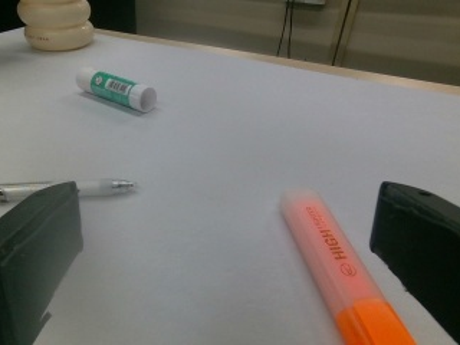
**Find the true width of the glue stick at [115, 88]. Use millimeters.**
about 26 mm

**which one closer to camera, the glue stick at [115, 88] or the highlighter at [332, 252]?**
the highlighter

